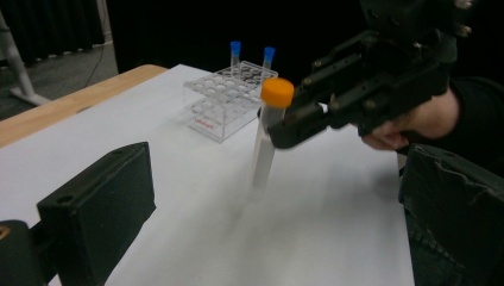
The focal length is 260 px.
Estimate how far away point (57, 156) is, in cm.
32.9
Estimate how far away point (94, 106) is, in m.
0.43
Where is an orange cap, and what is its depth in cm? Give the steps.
Location: (277, 92)
Opposite edges: (261, 89), (293, 95)
Size in the image = √((293 - 261)² + (95 - 89)²) = 33 px
True size ≈ 2.1 cm
Depth = focal length × true size / size in the image = 260 × 2.1 / 33 = 16.5 cm
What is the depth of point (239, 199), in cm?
31.2
